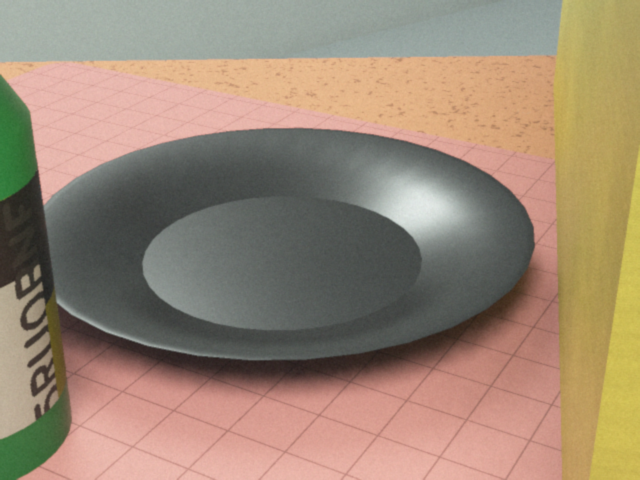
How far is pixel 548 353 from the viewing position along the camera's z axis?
1.108 feet

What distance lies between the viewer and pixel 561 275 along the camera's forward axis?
361 millimetres

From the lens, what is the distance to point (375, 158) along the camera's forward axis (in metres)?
0.442

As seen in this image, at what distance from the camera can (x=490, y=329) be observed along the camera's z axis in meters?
0.350

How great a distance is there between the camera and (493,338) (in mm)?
345

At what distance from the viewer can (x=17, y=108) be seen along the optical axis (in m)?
0.259

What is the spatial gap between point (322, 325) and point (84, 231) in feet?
0.332

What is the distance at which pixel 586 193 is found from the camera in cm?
28.6

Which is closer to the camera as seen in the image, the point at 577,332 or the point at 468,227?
the point at 577,332

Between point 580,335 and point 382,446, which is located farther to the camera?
point 382,446

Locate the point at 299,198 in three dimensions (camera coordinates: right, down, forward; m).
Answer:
(-0.008, -0.017, 0.432)

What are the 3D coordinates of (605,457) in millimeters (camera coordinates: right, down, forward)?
(58, 44, 213)

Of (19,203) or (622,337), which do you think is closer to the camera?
(622,337)

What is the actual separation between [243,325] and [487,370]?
0.080 meters

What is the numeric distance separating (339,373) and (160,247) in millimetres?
101

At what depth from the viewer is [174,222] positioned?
0.412 metres

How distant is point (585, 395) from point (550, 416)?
7.1cm
